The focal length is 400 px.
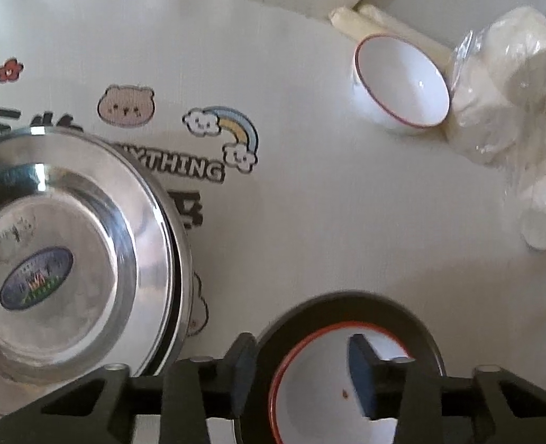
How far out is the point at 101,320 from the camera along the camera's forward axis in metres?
0.202

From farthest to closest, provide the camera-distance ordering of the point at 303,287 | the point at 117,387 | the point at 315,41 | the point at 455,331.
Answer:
the point at 315,41, the point at 455,331, the point at 303,287, the point at 117,387

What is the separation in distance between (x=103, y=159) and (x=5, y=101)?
11.0 centimetres

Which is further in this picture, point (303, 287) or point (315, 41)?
point (315, 41)

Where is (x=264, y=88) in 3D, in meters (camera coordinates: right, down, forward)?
(-0.007, -0.102, 0.289)

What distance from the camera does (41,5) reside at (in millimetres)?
250

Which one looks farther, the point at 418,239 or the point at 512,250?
the point at 512,250

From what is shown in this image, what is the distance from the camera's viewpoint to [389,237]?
28.4 centimetres

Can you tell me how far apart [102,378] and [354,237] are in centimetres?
21.6

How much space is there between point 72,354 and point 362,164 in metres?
0.238

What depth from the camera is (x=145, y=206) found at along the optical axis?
20.9cm

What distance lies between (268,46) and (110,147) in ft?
0.536

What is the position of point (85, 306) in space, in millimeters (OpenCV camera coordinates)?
(-107, 46, 203)

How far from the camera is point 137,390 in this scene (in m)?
0.087

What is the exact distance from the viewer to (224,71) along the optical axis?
282 mm

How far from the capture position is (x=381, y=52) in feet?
0.997

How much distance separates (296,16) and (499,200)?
0.255 metres

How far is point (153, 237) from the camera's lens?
208 millimetres

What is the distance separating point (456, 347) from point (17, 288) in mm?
310

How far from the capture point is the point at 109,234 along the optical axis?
0.215 meters

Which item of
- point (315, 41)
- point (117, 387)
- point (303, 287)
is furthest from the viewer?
point (315, 41)

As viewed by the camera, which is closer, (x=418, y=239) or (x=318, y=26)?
(x=418, y=239)

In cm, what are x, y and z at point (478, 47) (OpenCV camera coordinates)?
(16.0, -14.2, 26.2)
